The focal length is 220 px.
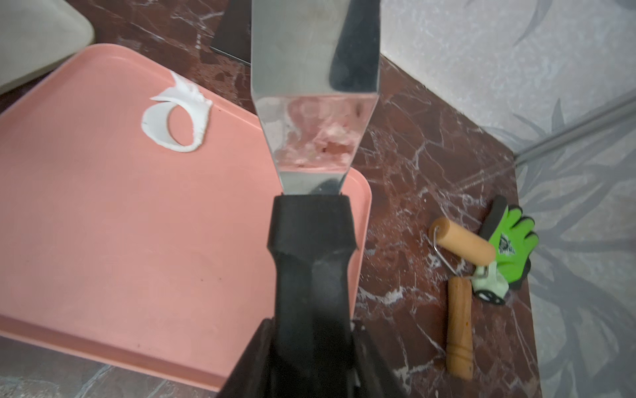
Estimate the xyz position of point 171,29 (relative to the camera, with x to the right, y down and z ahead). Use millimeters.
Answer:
(-195, -223, 312)

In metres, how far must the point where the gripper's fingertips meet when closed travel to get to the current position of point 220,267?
0.166

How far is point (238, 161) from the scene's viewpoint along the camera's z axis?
27.9 centimetres

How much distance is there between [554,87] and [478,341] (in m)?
0.505

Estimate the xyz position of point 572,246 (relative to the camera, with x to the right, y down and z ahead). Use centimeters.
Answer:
(50.4, 8.2, 42.9)

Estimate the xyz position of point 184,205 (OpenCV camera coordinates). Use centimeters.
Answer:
(-13.5, 0.5, 23.9)

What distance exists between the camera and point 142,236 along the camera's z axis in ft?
0.712

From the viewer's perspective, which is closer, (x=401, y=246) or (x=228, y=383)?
(x=228, y=383)

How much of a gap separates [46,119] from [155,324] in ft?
0.711

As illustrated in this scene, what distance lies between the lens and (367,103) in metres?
0.065

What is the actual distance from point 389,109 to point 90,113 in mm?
439

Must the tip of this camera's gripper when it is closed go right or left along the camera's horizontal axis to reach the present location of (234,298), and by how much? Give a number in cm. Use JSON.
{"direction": "left", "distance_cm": 7.8}

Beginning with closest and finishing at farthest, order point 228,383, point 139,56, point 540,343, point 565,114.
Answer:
point 228,383, point 139,56, point 540,343, point 565,114

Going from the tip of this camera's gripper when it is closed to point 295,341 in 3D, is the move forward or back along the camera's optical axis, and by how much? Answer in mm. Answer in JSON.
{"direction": "back", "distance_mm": 25}

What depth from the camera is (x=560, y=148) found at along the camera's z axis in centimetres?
51.6

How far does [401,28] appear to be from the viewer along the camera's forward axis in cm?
47.0

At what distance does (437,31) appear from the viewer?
1.491 ft

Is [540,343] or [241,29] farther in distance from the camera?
[540,343]

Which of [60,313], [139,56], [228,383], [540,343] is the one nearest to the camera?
[228,383]

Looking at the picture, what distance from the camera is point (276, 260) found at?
77 millimetres

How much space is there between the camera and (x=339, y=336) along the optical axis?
7.1 centimetres

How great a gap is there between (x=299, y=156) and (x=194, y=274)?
0.198m

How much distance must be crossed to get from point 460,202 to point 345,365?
1.437ft

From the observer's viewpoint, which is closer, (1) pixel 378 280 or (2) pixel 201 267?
(2) pixel 201 267

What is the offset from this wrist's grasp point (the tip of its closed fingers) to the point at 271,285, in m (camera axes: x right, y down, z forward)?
(-0.044, 0.036, 0.148)

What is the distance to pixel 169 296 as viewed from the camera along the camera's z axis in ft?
0.685

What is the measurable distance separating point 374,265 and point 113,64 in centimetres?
39.5
